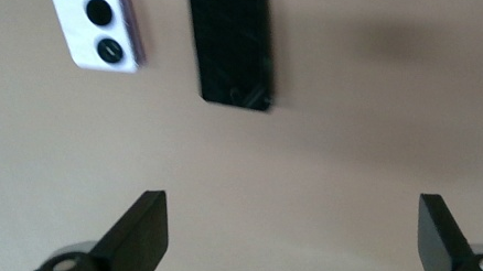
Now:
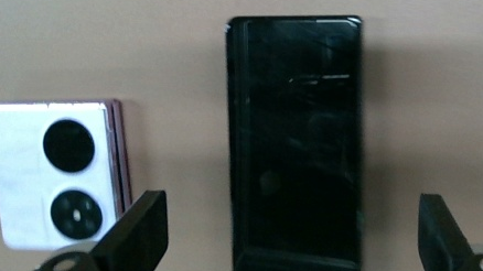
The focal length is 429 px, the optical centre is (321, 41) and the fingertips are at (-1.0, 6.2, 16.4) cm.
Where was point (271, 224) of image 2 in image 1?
[217, 62]
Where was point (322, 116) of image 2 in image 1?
[240, 3]
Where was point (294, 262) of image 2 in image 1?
[231, 83]
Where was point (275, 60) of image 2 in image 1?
out of view
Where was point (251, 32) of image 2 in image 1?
out of view
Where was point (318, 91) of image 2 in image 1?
out of view
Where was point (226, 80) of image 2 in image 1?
out of view
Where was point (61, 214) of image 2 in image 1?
[102, 50]
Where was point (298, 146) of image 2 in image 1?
[227, 20]
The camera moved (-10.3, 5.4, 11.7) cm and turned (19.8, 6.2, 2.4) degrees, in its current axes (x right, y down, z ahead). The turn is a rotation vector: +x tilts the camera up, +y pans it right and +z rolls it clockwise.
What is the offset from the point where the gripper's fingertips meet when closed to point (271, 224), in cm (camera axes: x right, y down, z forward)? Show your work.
Same point in image 1: (217, 62)
Lens distortion: small
Corrected for the turn = (217, 62) rotated by (-19.8, -6.2, -2.4) degrees = (159, 230)
Disparity in x = 159 - 271 = -112 px
Pixels from centre = 159 - 321 = -162 px
Depth = (focal length * move right - pixels from centre * move ahead) / disparity = (429 * (-10.3) - (-162) * 11.7) / (-112) = (-4418.7 - (-1895.4)) / (-112) = -2523.3 / (-112) = 22.5 cm
Right of the camera = (x - centre x) * depth / focal length = (271 - 321) * 22.5 / 429 = -2.6 cm
Down from the camera = (y - centre y) * depth / focal length = (224 - 41) * 22.5 / 429 = 9.6 cm
From the fingertips = (right, down, depth) - fingertips = (-2.6, 9.6, 22.5) - (-1.0, 6.2, 16.4) = (-1.6, 3.4, 6.1) cm
Is that point where the fingertips would close? no
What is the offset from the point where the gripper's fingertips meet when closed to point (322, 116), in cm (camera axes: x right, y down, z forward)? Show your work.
Same point in image 1: (240, 3)
Lens distortion: small
Corrected for the turn = (240, 3) rotated by (-19.8, -6.2, -2.4) degrees = (188, 160)
Disparity in x = 188 - 322 = -134 px
Pixels from centre = 188 - 321 = -133 px
Depth = (focal length * move right - pixels from centre * move ahead) / disparity = (429 * (-10.3) - (-133) * 11.7) / (-134) = (-4418.7 - (-1556.1)) / (-134) = -2862.6 / (-134) = 21.4 cm
Right of the camera = (x - centre x) * depth / focal length = (322 - 321) * 21.4 / 429 = 0.0 cm
Down from the camera = (y - centre y) * depth / focal length = (116 - 41) * 21.4 / 429 = 3.7 cm
From the fingertips = (right, down, depth) - fingertips = (0.0, 3.7, 21.4) - (-1.0, 6.2, 16.4) = (1.0, -2.5, 5.0) cm
Is that point where the fingertips would close? no
